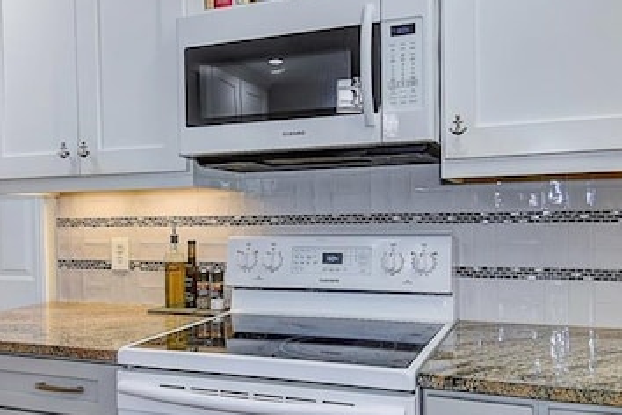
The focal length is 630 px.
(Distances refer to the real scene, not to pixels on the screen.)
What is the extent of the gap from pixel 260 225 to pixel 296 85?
1.98 feet

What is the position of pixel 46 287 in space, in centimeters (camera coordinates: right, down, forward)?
(-104, 32, 250)

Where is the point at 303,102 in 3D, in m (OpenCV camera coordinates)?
(-0.02, -0.28, 1.67)

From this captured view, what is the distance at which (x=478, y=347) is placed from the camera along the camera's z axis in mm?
1521

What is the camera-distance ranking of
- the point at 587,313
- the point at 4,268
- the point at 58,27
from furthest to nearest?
the point at 4,268 > the point at 58,27 > the point at 587,313

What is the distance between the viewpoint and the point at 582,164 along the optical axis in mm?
1457

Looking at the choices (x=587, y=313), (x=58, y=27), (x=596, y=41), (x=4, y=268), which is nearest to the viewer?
(x=596, y=41)

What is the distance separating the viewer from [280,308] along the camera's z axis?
6.43 ft

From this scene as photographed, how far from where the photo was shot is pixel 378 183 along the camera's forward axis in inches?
77.2

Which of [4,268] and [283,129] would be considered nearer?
[283,129]

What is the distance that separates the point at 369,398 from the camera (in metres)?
1.31

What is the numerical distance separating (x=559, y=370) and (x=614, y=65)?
2.30 feet

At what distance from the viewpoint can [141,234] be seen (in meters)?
2.31

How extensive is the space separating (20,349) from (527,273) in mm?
1428

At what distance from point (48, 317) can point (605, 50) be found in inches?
73.0

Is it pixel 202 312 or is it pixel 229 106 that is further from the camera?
pixel 202 312

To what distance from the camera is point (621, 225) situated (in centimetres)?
169

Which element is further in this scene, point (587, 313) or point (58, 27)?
point (58, 27)

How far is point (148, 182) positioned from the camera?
1.93 meters

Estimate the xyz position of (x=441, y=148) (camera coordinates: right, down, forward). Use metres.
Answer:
(0.33, -0.15, 1.57)

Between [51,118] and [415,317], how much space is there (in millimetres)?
1317

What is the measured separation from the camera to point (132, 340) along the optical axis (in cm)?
170

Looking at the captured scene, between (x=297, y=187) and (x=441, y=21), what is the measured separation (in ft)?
2.43
